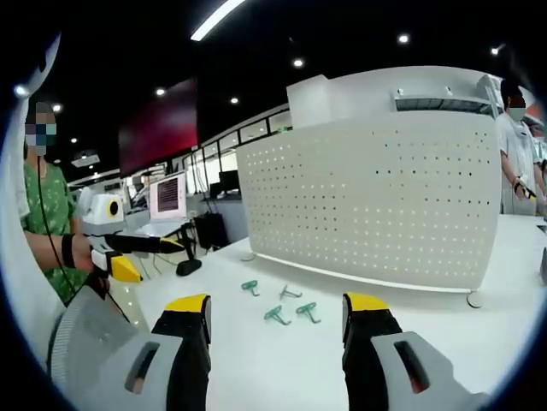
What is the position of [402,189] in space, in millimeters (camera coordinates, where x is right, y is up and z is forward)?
(243, 42, 284)

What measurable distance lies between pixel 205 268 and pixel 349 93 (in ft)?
9.83

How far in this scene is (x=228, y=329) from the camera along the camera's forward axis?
11.49 inches

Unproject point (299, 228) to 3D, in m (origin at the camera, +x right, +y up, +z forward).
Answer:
(0.061, -0.044, 0.473)

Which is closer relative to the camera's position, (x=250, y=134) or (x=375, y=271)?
(x=375, y=271)

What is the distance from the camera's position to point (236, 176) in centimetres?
301.2

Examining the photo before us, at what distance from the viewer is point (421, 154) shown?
241 mm

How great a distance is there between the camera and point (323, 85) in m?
2.25

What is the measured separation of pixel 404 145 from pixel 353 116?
8.668 ft

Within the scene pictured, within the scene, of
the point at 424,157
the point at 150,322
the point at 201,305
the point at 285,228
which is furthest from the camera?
the point at 285,228

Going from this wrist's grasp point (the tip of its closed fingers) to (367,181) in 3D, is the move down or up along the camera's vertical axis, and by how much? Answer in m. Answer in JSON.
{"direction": "up", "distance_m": 0.115}

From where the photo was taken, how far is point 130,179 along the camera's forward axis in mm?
4100

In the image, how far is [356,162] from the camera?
0.33m

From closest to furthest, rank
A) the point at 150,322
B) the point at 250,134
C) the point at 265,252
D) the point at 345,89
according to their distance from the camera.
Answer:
the point at 150,322, the point at 265,252, the point at 345,89, the point at 250,134

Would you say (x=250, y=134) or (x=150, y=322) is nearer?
(x=150, y=322)

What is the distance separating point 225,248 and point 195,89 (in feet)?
2.27

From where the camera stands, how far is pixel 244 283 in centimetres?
42.6

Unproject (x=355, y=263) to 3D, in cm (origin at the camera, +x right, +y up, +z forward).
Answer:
(18.9, -12.3, 38.8)

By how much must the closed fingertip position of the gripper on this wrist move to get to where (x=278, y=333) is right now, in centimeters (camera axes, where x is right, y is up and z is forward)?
(-0.8, -16.6, 14.7)

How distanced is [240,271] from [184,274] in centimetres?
19.0

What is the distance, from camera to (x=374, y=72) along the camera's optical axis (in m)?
1.86

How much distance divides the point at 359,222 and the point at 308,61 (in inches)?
119.62

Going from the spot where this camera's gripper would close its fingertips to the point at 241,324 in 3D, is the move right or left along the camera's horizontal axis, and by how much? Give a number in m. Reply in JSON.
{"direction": "left", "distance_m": 0.081}

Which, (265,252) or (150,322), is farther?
(265,252)

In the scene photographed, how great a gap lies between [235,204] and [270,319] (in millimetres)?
2260

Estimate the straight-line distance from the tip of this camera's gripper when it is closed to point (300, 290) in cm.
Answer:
30.6

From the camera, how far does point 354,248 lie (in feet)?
1.26
